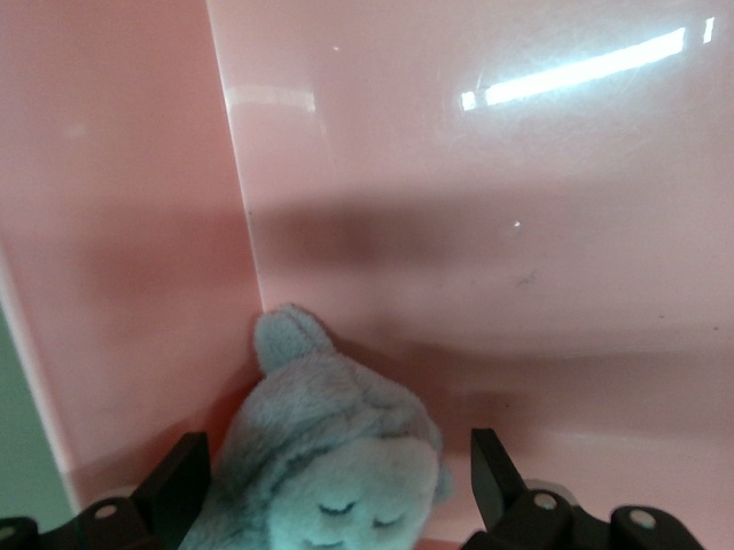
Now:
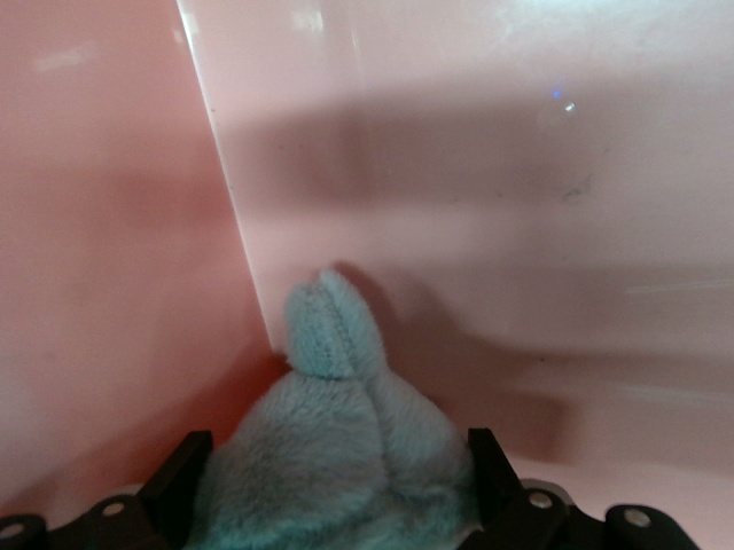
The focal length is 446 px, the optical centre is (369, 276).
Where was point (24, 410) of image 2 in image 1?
[114, 449]
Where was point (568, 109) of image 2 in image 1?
[516, 225]
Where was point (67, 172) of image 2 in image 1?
[154, 261]
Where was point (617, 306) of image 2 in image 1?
[558, 363]
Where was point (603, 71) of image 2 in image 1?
[539, 203]
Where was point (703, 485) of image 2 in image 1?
[629, 502]
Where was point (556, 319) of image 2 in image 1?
[515, 373]
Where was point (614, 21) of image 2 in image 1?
[544, 173]
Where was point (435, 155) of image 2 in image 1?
[425, 252]
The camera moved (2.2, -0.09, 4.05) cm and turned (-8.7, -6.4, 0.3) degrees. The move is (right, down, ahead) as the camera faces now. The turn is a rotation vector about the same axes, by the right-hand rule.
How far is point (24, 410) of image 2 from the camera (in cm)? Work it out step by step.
Match in image 1: (114, 449)
Lens distortion: small
Corrected for the turn = (114, 449) rotated by (8.7, 6.4, -0.3) degrees = (186, 369)
Disparity in x = 186 − 24 = 162 px
Pixels from centre = 186 − 369 = -183 px
Depth = (focal length × move right − pixels from centre × move ahead) ÷ disparity = (446 × 2.2 − (-183) × 4.05) ÷ 162 = (981.2 − (-741.15)) ÷ 162 = 1722.35 ÷ 162 = 10.6 cm
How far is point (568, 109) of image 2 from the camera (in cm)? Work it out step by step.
Match in image 1: (516, 225)
Lens distortion: small
Corrected for the turn = (516, 225) rotated by (8.7, 6.4, -0.3) degrees = (579, 150)
Disparity in y = 150 − 109 = 41 px
Pixels from centre = 150 − 276 = -126 px
Depth = (focal length × move down − pixels from centre × move ahead) ÷ disparity = (446 × (-0.09) − (-126) × 4.05) ÷ 41 = (-40.14 − (-510.3)) ÷ 41 = 470.16 ÷ 41 = 11.5 cm
